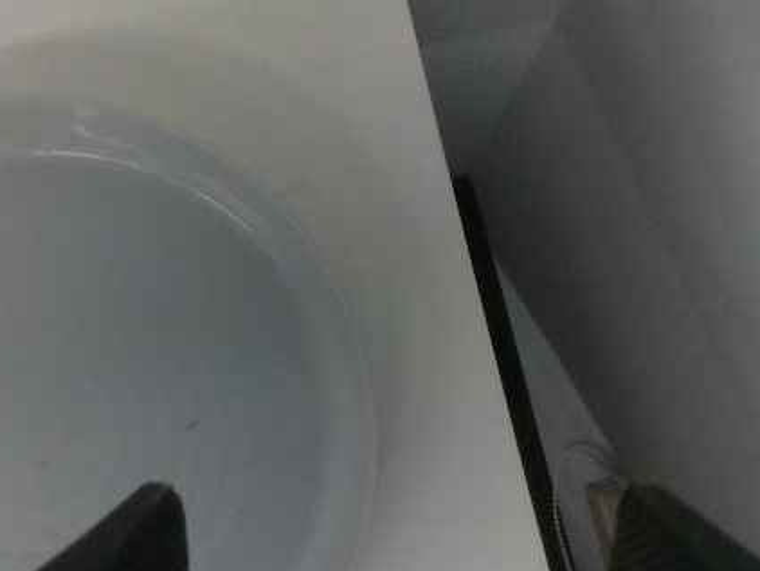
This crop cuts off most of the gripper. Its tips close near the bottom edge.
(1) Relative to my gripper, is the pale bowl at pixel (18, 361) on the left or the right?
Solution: left
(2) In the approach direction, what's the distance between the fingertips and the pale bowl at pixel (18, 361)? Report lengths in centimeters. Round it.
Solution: 11cm
